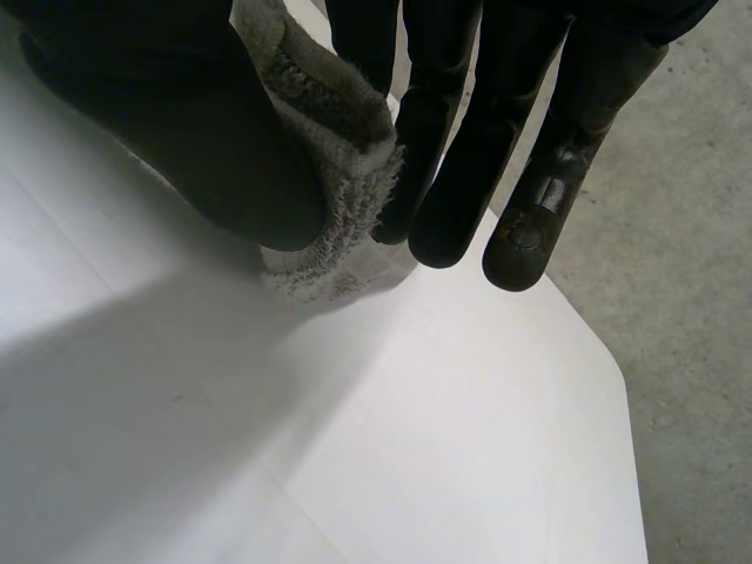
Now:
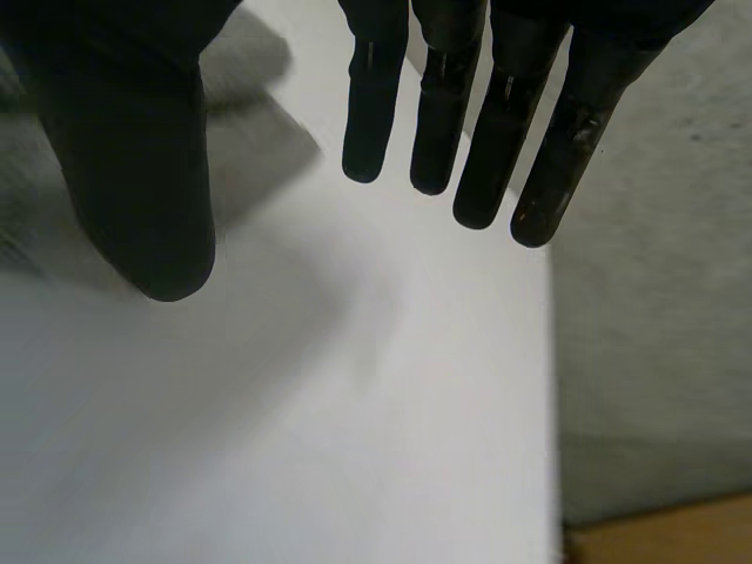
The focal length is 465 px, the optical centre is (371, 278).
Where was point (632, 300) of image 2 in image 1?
[717, 435]
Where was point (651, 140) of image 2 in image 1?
[729, 284]
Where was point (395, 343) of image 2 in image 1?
[510, 548]
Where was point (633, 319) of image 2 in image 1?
[720, 454]
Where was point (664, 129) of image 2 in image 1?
[743, 275]
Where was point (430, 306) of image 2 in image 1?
[534, 496]
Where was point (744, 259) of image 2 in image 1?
out of view
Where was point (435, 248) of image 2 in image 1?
[532, 426]
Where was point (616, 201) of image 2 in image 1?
[695, 338]
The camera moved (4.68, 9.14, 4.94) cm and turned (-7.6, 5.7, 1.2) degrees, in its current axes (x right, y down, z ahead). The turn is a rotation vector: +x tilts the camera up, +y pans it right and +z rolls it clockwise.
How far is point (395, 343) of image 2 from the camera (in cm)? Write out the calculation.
In image 1: (510, 548)
Lens distortion: small
With the camera's turn undone = (510, 548) rotated by (7.6, -5.7, -1.2) degrees = (458, 464)
Parallax in y = 464 - 343 = 121 px
Pixels from centre = 464 - 278 = 186 px
Depth = (focal length × move down - pixels from centre × move ahead) / parallax = (465 × 9.14 - 186 × 4.94) / 121 = (4250.1 - 918.84) / 121 = 3331.26 / 121 = 27.5 cm
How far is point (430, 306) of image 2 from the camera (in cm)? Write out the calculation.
In image 1: (534, 496)
Lens distortion: small
With the camera's turn undone = (534, 496) rotated by (7.6, -5.7, -1.2) degrees = (481, 417)
Parallax in y = 417 - 306 = 111 px
Pixels from centre = 417 - 278 = 139 px
Depth = (focal length × move down - pixels from centre × move ahead) / parallax = (465 × 9.14 - 139 × 4.94) / 111 = (4250.1 - 686.66) / 111 = 3563.44 / 111 = 32.1 cm
